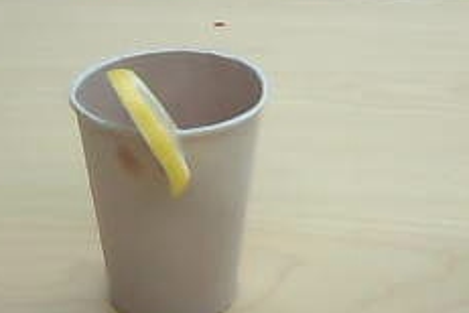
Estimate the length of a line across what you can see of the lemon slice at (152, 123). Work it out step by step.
Real size: about 4.4 cm
Opposite edges: (123, 70), (188, 187)
Apparent size = sqrt((188 - 123)^2 + (187 - 70)^2) = 134 px
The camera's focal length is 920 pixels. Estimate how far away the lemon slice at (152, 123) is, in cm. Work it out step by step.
Depth = focal length * real size / apparent size = 920 * 4.4 / 134 = 30.2 cm
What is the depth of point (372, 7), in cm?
70.5
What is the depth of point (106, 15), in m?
0.676
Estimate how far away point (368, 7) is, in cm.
70.5
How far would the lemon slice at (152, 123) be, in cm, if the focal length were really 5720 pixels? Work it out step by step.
Depth = focal length * real size / apparent size = 5720 * 4.4 / 134 = 187.8 cm
